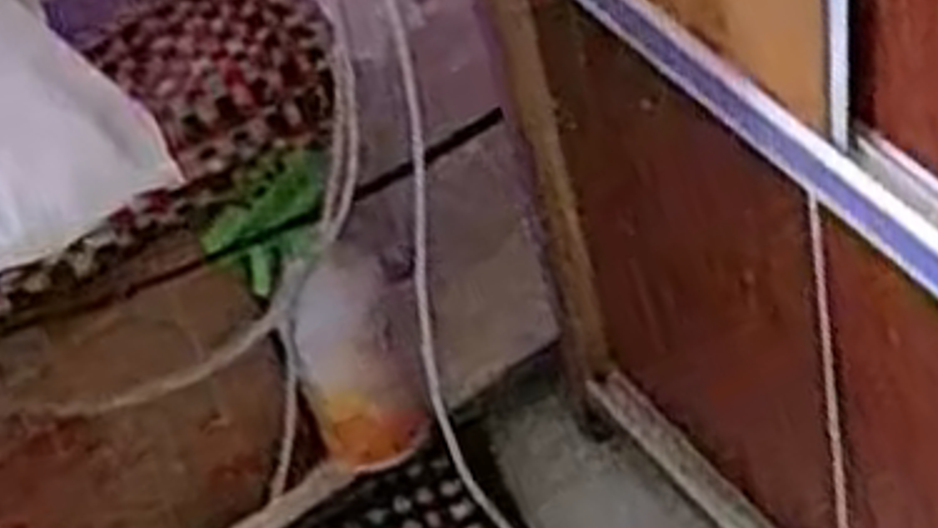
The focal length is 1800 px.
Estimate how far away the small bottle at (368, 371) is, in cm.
105.3
